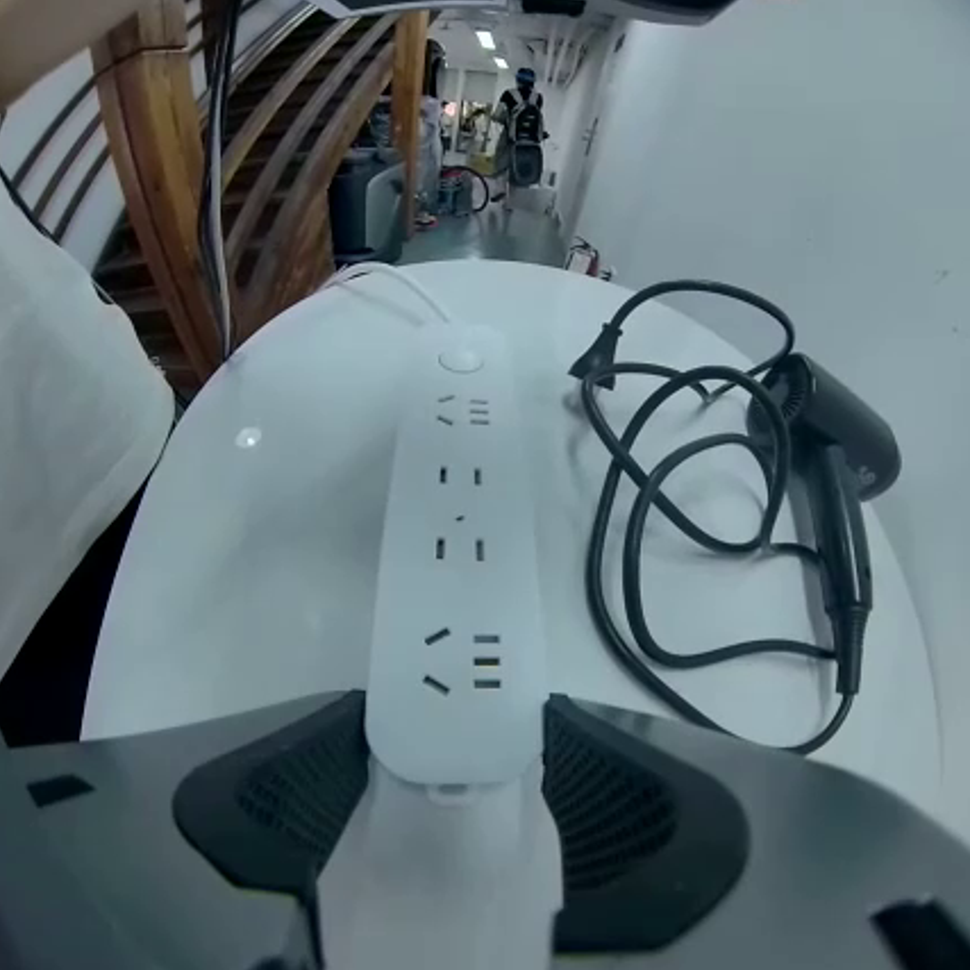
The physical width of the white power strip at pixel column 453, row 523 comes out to 47 millimeters.
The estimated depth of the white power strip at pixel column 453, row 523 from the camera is 107 millimeters.
